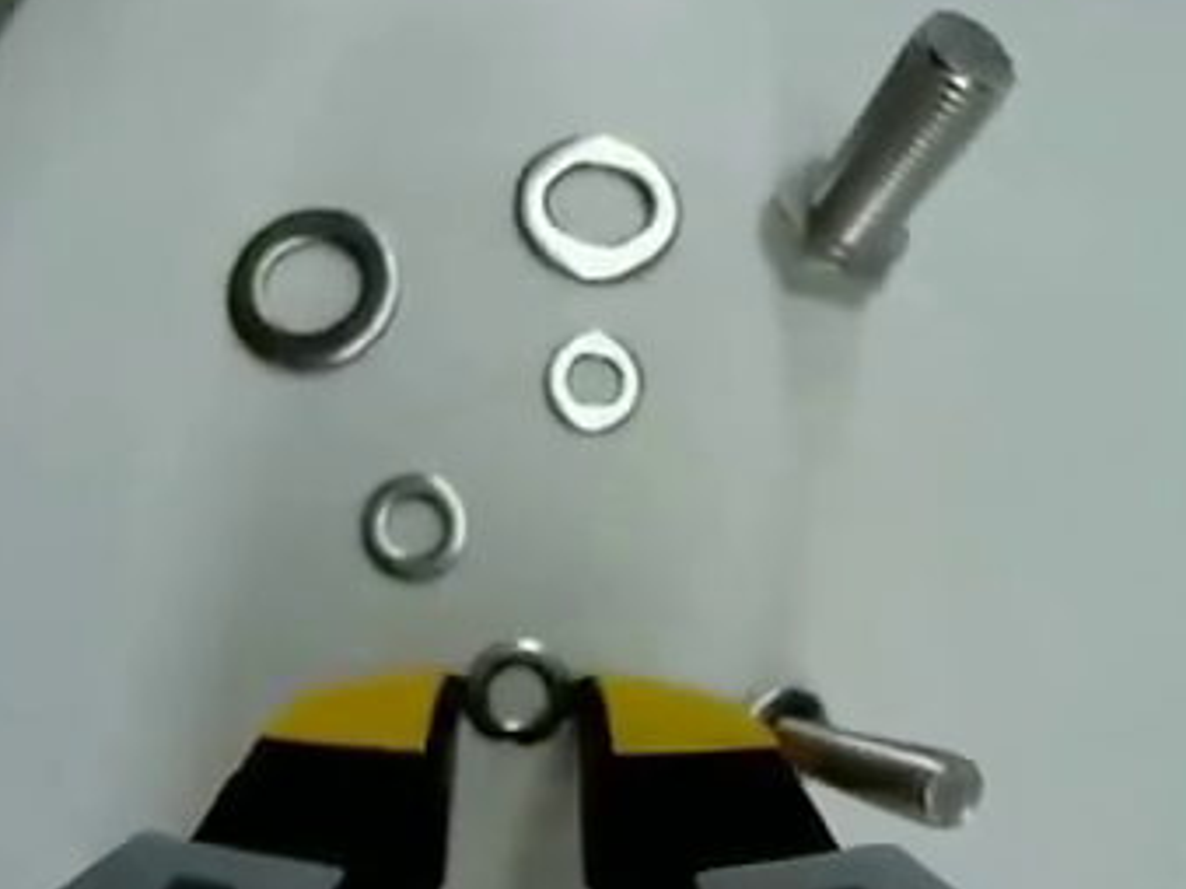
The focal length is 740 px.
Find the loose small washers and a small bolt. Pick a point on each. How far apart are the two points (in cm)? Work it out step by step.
Loose small washers: at (414, 523), depth ≈ 13.2 cm
Small bolt: at (872, 761), depth ≈ 7.3 cm
Gap in the image plane ≈ 6.4 cm
Depth gap = 13.2 - 7.3 = 5.9 cm
Straight-line distance = sqrt(gap in the image plane^2 + depth gap^2) = sqrt(6.4^2 + 5.9^2) = 8.7 cm
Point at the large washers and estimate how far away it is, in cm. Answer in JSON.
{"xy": [309, 285], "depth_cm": 14.9}
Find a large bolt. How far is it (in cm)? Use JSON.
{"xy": [883, 159], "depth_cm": 11.4}
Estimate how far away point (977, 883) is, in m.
0.100
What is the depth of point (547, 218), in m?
0.153
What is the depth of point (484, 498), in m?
0.133
